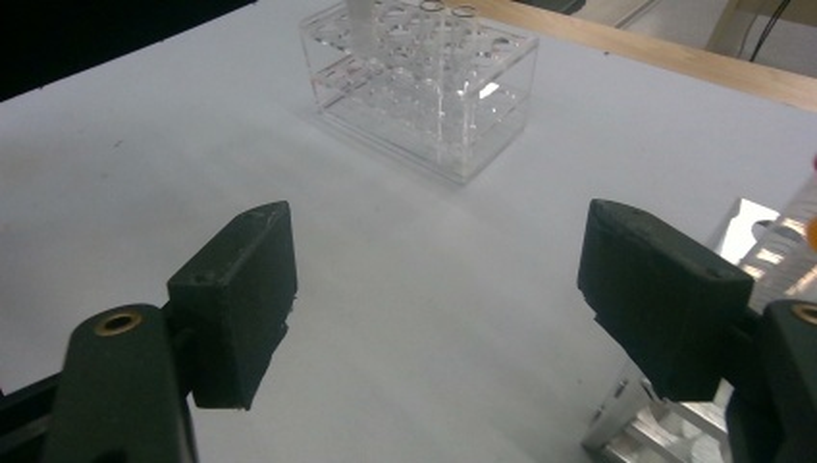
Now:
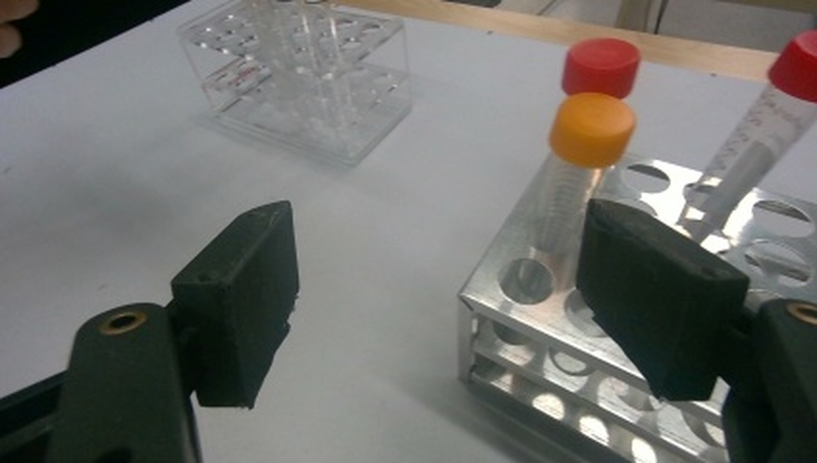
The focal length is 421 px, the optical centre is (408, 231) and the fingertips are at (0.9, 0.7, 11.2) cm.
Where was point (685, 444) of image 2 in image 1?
out of view
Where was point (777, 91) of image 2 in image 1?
out of view
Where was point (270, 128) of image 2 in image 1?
[376, 133]
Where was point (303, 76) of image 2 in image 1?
[428, 87]
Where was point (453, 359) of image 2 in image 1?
[576, 424]
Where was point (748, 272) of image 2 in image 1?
out of view
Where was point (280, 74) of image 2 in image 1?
[401, 81]
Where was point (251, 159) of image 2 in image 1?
[353, 163]
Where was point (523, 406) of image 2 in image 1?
out of view
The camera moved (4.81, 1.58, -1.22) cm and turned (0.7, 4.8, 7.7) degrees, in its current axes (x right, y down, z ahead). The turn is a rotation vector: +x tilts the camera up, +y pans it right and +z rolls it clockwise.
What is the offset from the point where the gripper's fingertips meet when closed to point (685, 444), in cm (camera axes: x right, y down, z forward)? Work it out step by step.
Match in image 1: out of view, so can't triangulate
Depth by eye ≈ 14.4 cm
Right of the camera ≈ 9.6 cm
Down from the camera ≈ 7.4 cm
Offset = (right, down, depth) − fingertips = (9.6, 7.4, 14.4) − (0.9, 0.7, 11.2) = (8.7, 6.7, 3.2) cm
Would closing now pinch that exact spot? no
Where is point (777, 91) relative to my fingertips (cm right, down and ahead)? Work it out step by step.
Match in image 1: out of view, so can't triangulate
Depth by eye ≈ 12.1 cm
Right of the camera = (x − centre x) × depth / focal length = (777 − 408) × 12.1 / 421 = 10.6 cm
Down from the camera = (y − centre y) × depth / focal length = (91 − 231) × 12.1 / 421 = -4.0 cm
Offset = (right, down, depth) − fingertips = (10.6, -4.0, 12.1) − (0.9, 0.7, 11.2) = (9.7, -4.7, 0.9) cm
Would closing now pinch that exact spot? no
